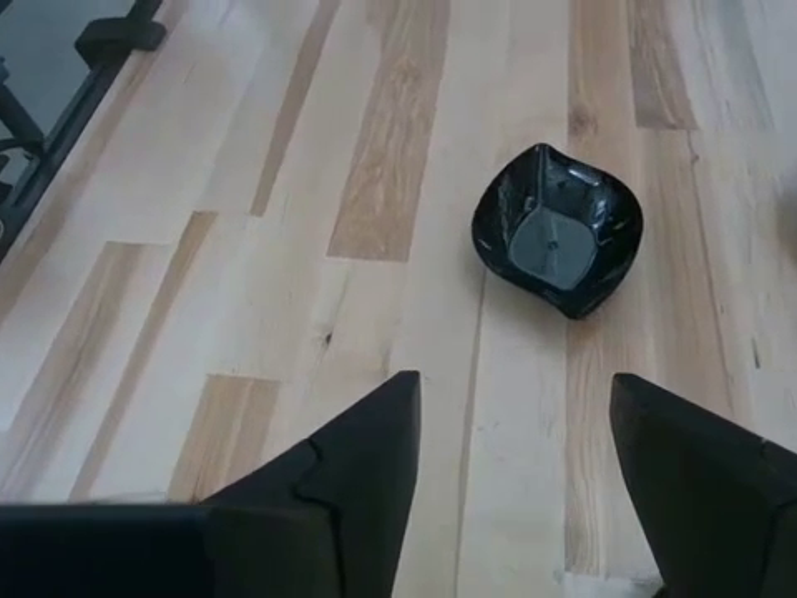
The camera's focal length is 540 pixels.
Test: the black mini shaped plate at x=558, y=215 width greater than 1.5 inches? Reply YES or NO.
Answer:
YES
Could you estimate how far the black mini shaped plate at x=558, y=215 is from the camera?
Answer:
12.0 inches
